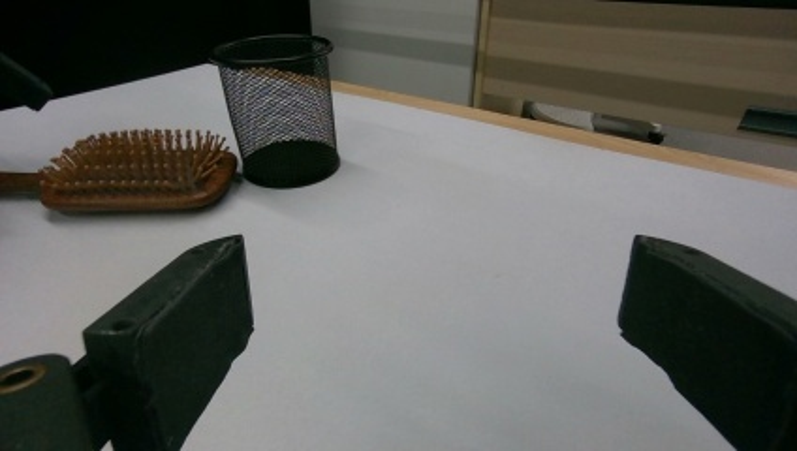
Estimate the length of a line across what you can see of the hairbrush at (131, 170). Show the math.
Actual span: about 13.9 cm
Edge pixels: (40, 170), (234, 170)
Span in pixels = 234 - 40 = 194 px
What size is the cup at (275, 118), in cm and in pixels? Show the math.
Actual span: about 12.7 cm
Edge pixels: (270, 35), (280, 187)
Span in pixels = sqrt((280 - 270)^2 + (187 - 35)^2) = 152 px
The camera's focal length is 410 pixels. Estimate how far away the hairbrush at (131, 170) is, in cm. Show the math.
Distance from the camera = focal length * actual span / span in pixels = 410 * 13.9 / 194 = 29.4 cm
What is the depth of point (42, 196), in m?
0.28
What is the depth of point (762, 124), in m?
1.11
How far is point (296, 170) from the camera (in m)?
0.32
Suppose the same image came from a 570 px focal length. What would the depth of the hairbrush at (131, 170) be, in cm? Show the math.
Distance from the camera = focal length * actual span / span in pixels = 570 * 13.9 / 194 = 40.8 cm
